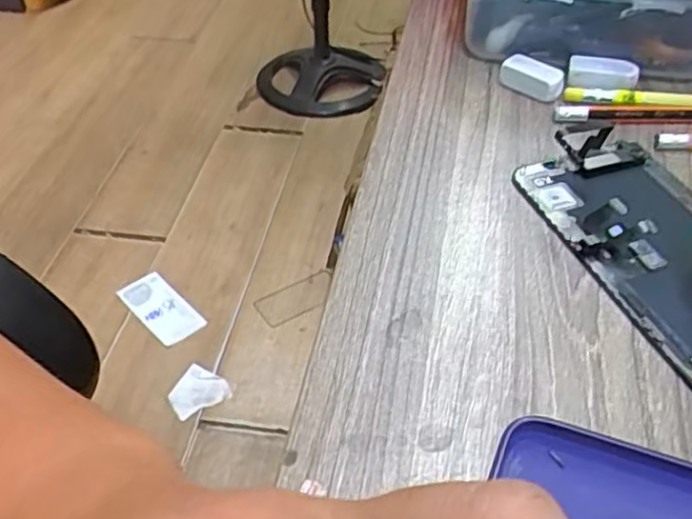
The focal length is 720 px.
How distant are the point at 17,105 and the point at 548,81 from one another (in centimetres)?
166.1

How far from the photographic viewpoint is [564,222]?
11.55 inches

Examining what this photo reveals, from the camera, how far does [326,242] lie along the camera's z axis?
4.273 feet

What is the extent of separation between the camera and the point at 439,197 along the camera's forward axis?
306 mm

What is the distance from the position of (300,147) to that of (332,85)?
0.604ft

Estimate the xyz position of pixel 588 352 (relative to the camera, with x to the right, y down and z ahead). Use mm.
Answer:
(84, 32, 247)

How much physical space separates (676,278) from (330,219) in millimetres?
1073

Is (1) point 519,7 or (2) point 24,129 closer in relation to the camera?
(1) point 519,7

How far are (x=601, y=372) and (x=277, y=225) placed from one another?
1.18 metres

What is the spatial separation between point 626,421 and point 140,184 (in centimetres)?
133.3

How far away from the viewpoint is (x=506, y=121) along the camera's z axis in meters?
0.35

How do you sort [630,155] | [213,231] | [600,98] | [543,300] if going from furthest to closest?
1. [213,231]
2. [600,98]
3. [630,155]
4. [543,300]

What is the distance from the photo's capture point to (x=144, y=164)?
1523 mm

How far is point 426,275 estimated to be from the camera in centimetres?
27.4

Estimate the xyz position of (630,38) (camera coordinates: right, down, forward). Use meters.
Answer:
(0.143, -0.111, 0.359)

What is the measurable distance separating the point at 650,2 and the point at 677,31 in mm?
25

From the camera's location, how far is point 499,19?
365 millimetres

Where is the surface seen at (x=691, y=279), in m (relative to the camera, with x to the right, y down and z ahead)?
(0.129, 0.007, 0.265)

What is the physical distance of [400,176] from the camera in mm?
315

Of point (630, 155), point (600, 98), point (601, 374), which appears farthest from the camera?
point (600, 98)

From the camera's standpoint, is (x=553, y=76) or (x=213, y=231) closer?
(x=553, y=76)

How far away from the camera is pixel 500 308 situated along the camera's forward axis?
0.26 m

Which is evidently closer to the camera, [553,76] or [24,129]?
[553,76]
